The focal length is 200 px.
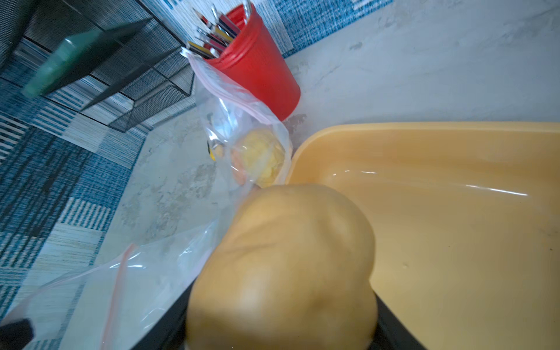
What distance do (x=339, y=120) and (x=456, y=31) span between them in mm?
191

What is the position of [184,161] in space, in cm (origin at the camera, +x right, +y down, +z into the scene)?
(-24.6, -3.1, 52.3)

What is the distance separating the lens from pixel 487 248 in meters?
0.17

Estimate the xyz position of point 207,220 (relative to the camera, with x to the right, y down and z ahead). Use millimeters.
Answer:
(-134, 84, 381)

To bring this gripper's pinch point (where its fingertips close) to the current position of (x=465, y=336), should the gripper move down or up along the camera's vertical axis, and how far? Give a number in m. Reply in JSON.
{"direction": "down", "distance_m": 0.074}

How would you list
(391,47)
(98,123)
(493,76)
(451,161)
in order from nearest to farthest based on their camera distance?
1. (451,161)
2. (493,76)
3. (391,47)
4. (98,123)

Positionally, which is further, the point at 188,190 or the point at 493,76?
the point at 188,190

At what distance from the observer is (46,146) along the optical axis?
0.55m

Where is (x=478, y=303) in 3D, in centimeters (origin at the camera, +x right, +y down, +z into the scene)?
(17.0, 10.2, 16.5)

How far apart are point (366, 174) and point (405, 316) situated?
0.14m

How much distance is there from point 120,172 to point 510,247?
3.003 feet

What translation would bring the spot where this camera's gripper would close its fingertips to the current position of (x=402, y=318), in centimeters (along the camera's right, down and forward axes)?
(11.8, 7.7, 8.9)

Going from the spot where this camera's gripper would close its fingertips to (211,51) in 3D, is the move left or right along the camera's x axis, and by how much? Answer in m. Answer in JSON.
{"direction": "left", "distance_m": 0.091}

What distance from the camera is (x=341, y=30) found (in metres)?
0.40

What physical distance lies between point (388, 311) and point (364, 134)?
0.17 m

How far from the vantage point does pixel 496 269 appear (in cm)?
16.7

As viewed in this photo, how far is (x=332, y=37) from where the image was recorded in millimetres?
410

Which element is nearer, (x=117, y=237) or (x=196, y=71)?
(x=196, y=71)

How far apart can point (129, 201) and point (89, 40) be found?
394 mm

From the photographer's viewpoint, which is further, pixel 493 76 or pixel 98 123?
pixel 98 123

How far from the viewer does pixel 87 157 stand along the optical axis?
62.0 cm

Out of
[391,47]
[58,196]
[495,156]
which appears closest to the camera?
[495,156]

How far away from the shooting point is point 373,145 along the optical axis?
0.724ft

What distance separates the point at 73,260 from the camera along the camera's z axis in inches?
21.98

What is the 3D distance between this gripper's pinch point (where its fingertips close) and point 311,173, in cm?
17.5

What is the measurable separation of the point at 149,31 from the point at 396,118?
563mm

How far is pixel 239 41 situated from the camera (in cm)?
27.0
